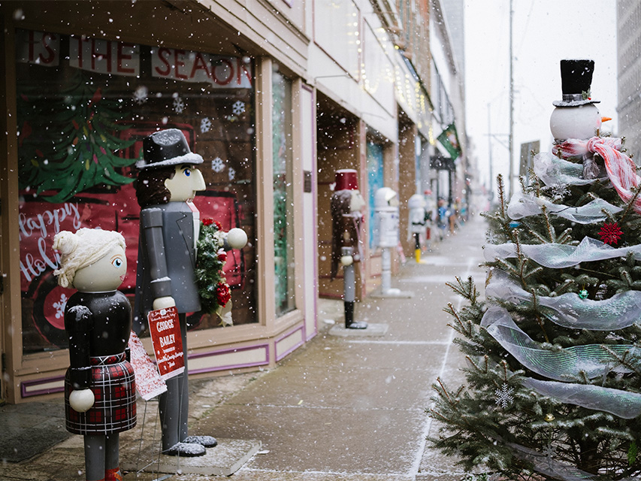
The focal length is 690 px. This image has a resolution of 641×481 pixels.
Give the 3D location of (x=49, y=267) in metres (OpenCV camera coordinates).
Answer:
(-2.23, 0.23, 5.70)

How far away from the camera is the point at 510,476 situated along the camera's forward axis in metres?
3.34

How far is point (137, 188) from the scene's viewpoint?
440 centimetres

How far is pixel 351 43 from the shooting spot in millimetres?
11114

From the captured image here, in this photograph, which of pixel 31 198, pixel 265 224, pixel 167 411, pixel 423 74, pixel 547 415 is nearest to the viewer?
pixel 547 415

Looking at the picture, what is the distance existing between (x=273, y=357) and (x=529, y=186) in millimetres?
3894

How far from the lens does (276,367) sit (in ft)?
22.5

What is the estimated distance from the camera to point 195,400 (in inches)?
225

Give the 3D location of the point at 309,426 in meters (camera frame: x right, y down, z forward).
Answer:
(-0.08, 1.35, 5.04)

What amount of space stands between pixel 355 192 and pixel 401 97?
8.92 m

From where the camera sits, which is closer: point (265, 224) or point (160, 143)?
point (160, 143)

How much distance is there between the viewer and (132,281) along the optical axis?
6.24 metres

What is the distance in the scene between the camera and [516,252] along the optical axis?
3301mm

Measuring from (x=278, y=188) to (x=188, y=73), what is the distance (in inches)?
63.5

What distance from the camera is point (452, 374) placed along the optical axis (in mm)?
6501

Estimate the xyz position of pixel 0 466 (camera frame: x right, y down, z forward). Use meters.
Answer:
(-1.95, 1.37, 4.22)

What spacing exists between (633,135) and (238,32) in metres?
3.29

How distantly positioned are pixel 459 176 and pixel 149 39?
6505 cm

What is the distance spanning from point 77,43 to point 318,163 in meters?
6.37

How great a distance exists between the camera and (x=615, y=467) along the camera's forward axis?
3331mm

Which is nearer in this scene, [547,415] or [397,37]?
[547,415]

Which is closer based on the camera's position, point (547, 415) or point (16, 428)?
point (547, 415)

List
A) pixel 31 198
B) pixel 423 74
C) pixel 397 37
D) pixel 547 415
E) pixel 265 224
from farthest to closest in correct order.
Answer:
pixel 423 74
pixel 397 37
pixel 265 224
pixel 31 198
pixel 547 415
